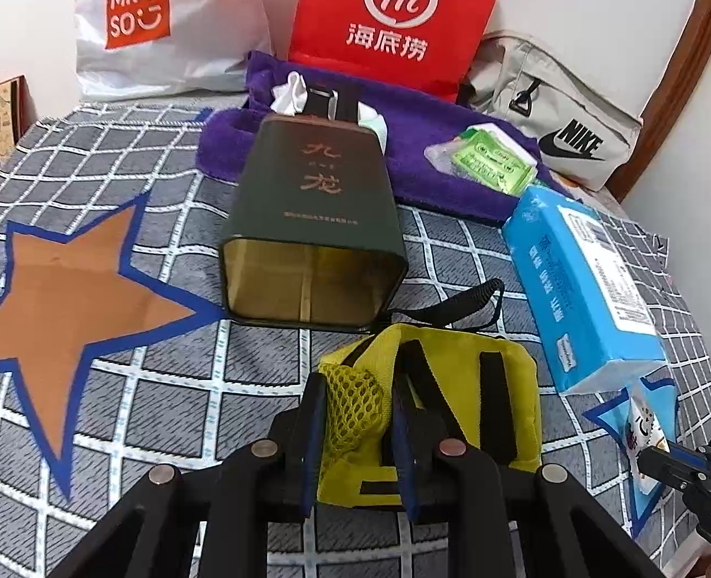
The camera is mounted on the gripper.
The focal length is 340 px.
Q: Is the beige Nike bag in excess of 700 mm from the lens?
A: No
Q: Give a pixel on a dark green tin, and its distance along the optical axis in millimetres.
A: (312, 213), 139 mm
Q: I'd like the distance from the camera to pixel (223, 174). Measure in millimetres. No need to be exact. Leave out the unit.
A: 228
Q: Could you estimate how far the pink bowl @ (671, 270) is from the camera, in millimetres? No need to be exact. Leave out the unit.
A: No pink bowl visible
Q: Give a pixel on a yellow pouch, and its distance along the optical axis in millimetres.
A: (450, 389), 136 mm
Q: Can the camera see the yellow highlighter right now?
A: No
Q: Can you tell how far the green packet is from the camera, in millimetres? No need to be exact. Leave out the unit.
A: 287
